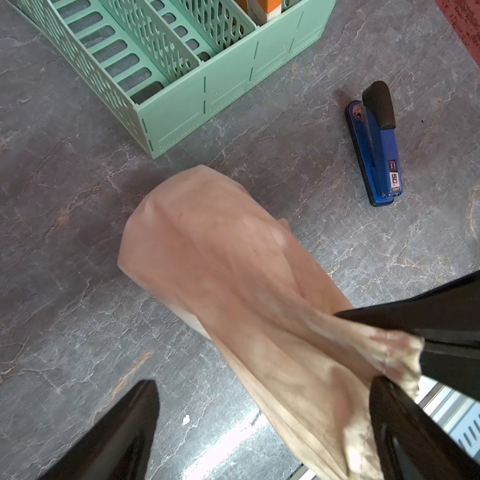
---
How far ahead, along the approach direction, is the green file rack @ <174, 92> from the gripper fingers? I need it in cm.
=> Approximately 23.9cm.
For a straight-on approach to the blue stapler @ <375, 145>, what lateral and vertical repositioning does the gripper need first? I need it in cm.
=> Right by 15.4cm, up by 2.7cm.
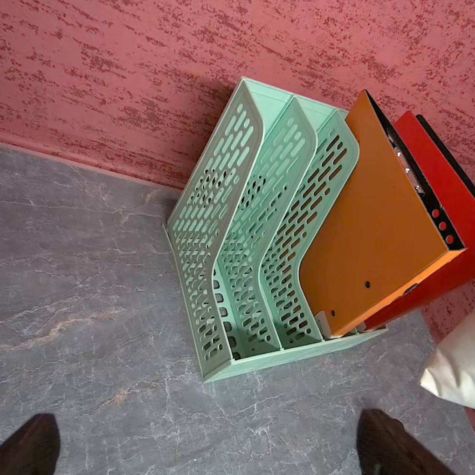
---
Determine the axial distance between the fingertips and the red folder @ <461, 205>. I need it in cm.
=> Approximately 30.7cm.
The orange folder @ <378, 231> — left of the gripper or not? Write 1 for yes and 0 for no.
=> 0
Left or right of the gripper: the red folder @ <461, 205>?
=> Right.
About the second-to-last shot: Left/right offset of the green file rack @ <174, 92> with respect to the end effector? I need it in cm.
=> Left by 8.9cm.
